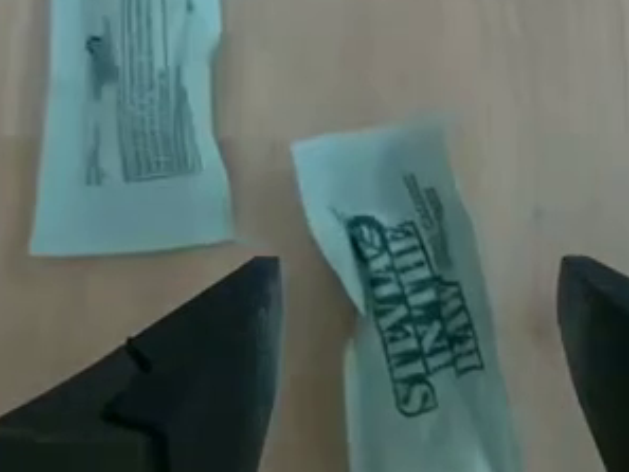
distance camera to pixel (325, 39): 0.127 m.
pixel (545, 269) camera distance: 0.118 m.
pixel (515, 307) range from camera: 0.118 m.
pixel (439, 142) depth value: 0.122 m.
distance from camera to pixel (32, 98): 0.128 m.
